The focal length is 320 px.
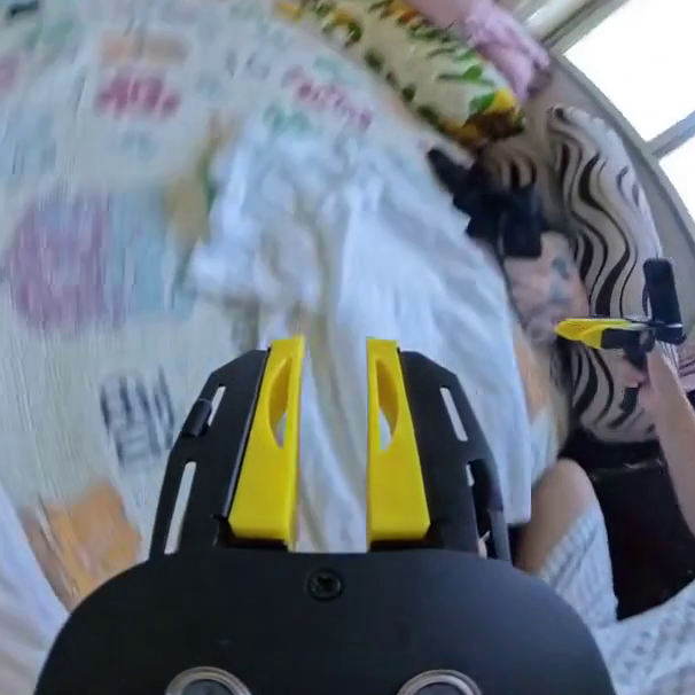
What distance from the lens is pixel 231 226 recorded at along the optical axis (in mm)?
355

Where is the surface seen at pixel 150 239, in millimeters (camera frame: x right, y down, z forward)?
(-209, -114, 292)

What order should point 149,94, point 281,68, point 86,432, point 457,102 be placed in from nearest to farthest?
point 86,432, point 149,94, point 281,68, point 457,102

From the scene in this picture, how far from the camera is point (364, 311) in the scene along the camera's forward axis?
422 millimetres

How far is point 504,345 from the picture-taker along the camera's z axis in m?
0.622

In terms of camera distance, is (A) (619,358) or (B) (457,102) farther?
(B) (457,102)

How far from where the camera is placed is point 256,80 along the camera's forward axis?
20.25 inches

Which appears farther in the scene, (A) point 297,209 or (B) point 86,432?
(A) point 297,209

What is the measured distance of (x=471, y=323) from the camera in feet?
1.891

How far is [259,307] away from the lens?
33.8 centimetres

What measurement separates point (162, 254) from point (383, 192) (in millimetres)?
431

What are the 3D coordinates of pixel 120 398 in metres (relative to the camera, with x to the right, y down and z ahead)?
(-0.189, 0.045, 0.229)

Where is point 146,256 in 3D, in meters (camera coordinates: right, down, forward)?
(-0.206, -0.092, 0.283)

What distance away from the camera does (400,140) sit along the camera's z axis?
0.743 metres

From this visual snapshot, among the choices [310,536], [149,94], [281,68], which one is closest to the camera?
[310,536]

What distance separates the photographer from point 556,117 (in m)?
0.862

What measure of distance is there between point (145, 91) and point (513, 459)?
0.880 metres

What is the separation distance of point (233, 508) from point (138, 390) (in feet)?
0.763

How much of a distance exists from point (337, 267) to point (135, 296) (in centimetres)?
25.3

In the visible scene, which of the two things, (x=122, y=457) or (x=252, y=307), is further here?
(x=252, y=307)

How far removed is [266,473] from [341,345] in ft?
1.018

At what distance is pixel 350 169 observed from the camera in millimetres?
538

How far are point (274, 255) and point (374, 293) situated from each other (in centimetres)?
15.0
